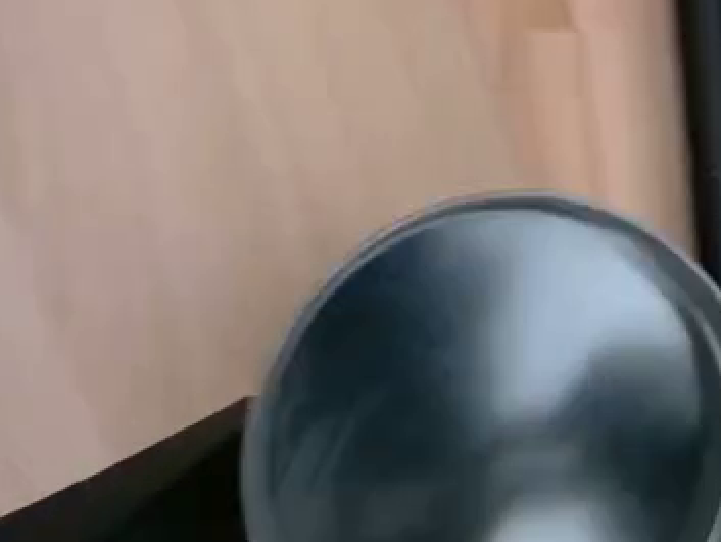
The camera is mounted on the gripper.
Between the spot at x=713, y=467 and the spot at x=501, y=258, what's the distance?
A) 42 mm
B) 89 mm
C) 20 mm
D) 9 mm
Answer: A)
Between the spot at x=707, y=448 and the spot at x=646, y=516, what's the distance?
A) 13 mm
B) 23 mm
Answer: A)
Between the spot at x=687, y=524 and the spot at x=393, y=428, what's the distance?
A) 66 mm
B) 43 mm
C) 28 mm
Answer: B)
